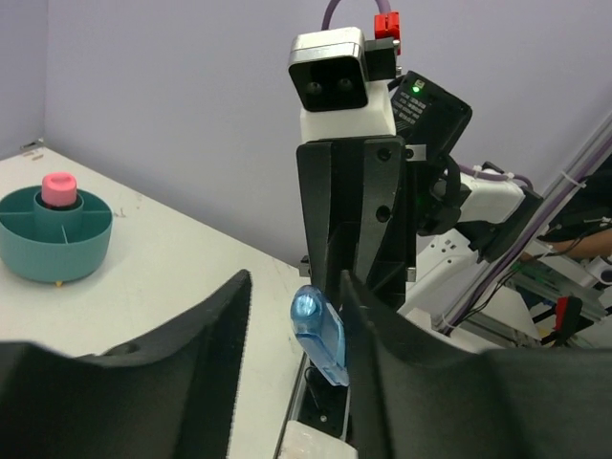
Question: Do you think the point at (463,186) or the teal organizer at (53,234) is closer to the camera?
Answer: I'd say the point at (463,186).

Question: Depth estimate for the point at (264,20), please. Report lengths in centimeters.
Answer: Approximately 66.2 cm.

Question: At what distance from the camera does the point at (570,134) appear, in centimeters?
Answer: Maybe 64.5 cm.

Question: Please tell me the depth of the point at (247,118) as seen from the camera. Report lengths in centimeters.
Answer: I'd estimate 75.4 cm.

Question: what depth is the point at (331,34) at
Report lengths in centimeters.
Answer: Estimated at 19.8 cm.

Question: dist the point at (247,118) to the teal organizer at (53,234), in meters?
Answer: ~0.403 m

